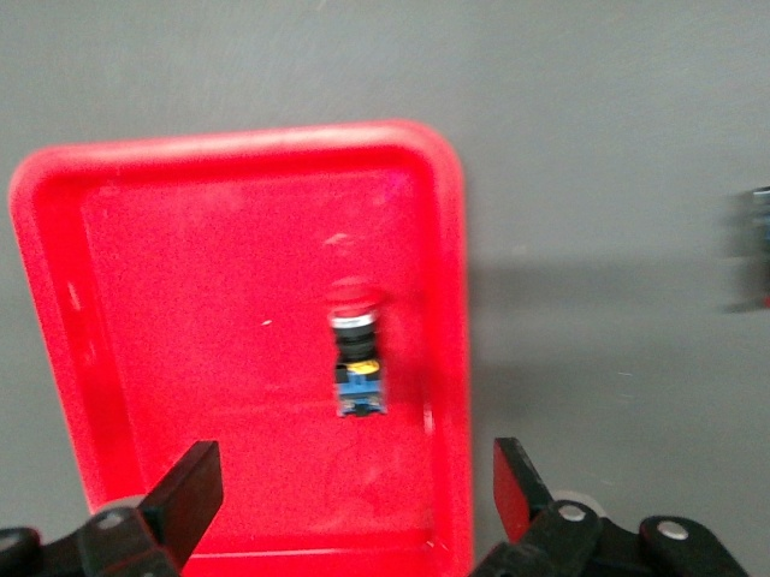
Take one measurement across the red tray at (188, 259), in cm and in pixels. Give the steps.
True span ≈ 26.7 cm
Opposite edges: (50, 359), (466, 347)
Apparent span = √((466 − 50)² + (359 − 347)²) = 416 px
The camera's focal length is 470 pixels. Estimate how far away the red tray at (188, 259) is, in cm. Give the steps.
Distance = focal length × true span ÷ apparent span = 470 × 26.7 ÷ 416 = 30.2 cm
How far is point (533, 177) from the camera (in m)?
0.287
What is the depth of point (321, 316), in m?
0.313
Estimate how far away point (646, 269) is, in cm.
30.0
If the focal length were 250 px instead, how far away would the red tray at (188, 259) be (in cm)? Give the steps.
Distance = focal length × true span ÷ apparent span = 250 × 26.7 ÷ 416 = 16.0 cm
